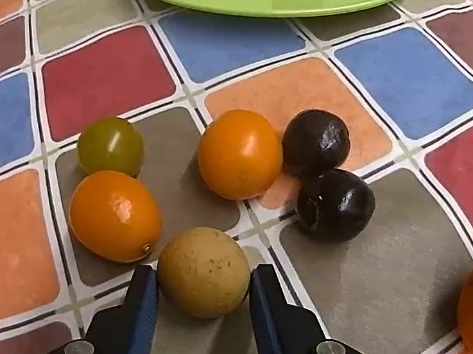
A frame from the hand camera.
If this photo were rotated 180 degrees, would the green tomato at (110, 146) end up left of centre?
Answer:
No.
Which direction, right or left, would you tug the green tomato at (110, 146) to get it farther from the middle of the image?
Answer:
Left.
